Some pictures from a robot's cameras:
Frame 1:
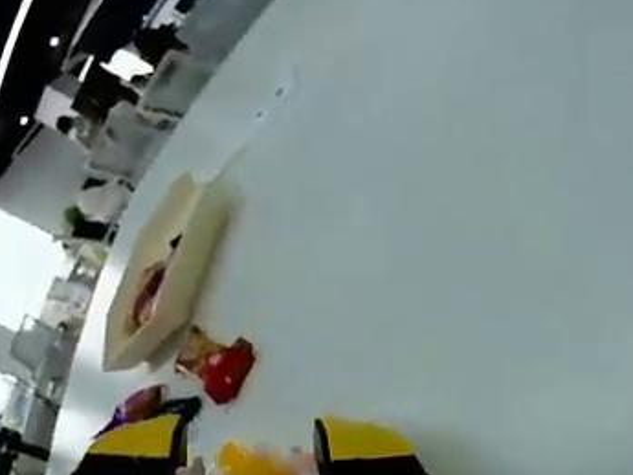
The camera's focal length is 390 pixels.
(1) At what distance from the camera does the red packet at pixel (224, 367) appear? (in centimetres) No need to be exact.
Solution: 19 cm
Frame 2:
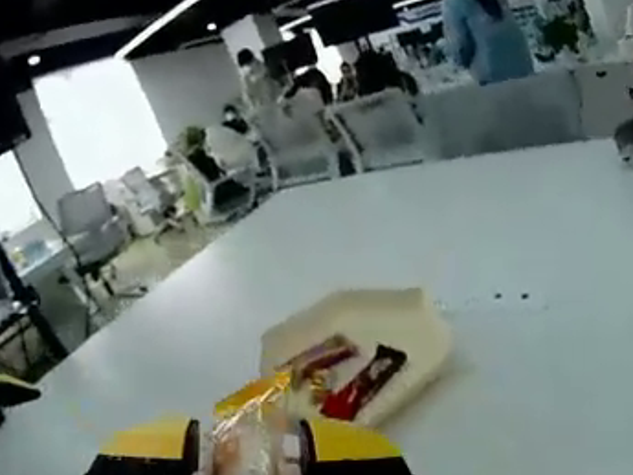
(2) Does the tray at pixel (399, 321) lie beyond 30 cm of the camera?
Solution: Yes
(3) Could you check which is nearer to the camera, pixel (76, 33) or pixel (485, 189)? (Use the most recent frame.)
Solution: Pixel (485, 189)
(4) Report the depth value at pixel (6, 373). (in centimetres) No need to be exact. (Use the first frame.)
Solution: 339 cm
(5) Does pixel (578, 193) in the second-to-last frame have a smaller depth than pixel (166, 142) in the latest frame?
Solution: Yes
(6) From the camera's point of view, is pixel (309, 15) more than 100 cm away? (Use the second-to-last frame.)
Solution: No
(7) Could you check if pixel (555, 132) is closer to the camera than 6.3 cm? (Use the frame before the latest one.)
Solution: No
